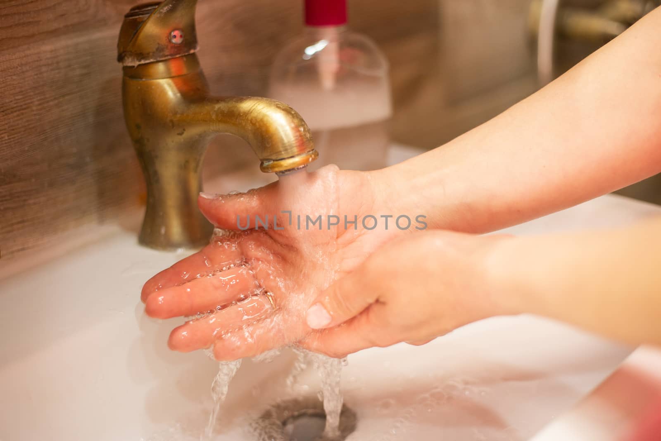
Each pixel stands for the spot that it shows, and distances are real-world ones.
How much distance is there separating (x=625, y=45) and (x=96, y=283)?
0.49 m

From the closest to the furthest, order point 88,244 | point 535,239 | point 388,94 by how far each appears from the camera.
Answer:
1. point 535,239
2. point 88,244
3. point 388,94

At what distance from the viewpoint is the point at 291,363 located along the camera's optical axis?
1.94ft

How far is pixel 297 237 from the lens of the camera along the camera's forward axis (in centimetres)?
51

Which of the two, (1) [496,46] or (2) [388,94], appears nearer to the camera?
(2) [388,94]

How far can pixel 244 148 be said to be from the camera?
0.72 m

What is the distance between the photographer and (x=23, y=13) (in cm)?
51

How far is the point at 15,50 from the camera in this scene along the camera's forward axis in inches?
20.2

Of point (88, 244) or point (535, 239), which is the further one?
point (88, 244)

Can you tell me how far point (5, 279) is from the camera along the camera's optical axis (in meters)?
0.56

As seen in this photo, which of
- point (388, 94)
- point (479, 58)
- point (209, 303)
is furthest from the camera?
point (479, 58)

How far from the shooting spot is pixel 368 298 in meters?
0.44

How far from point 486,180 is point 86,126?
0.36 metres

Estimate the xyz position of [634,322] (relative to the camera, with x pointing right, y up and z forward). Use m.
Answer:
(0.16, -0.05, 0.34)

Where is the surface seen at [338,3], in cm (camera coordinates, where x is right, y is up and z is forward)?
(1, 22, 65)

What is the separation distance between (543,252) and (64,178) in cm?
42

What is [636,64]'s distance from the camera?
0.50m

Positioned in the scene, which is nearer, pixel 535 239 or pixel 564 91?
pixel 535 239

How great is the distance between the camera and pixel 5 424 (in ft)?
1.51

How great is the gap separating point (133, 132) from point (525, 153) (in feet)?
1.09

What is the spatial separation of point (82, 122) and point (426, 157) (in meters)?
0.31

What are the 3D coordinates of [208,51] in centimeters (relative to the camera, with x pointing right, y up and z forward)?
(-13, 17, 64)

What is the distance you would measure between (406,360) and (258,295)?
169 millimetres
